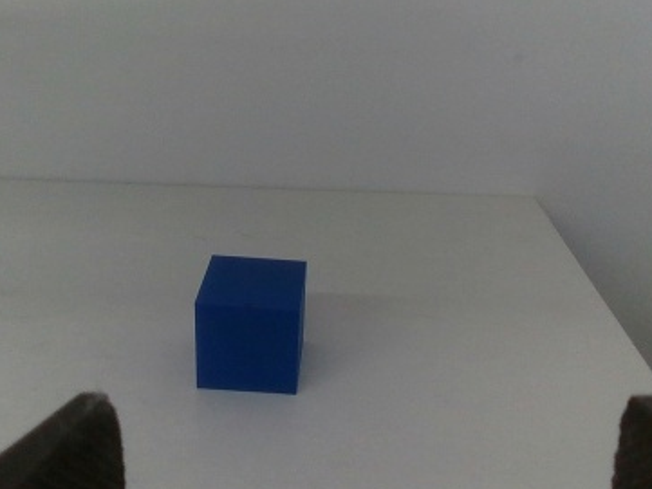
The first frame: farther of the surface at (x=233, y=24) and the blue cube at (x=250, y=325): The surface at (x=233, y=24)
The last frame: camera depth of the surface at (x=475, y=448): 39.5 centimeters
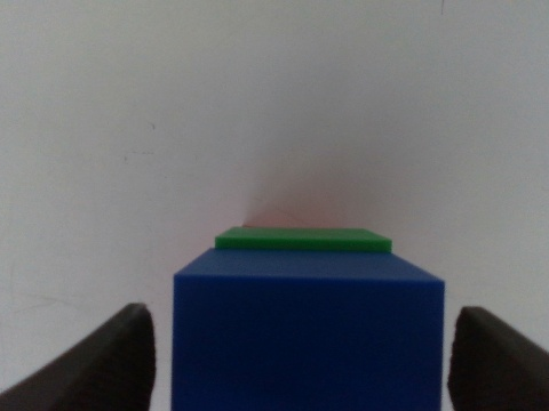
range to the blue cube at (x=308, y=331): 11.9 centimeters
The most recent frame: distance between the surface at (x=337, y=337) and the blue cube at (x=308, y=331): 0.7 centimeters
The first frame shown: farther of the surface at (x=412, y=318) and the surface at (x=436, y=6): The surface at (x=436, y=6)
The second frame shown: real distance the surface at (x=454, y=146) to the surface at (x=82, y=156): 16.8 centimeters
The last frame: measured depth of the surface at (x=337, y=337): 11.9 centimeters
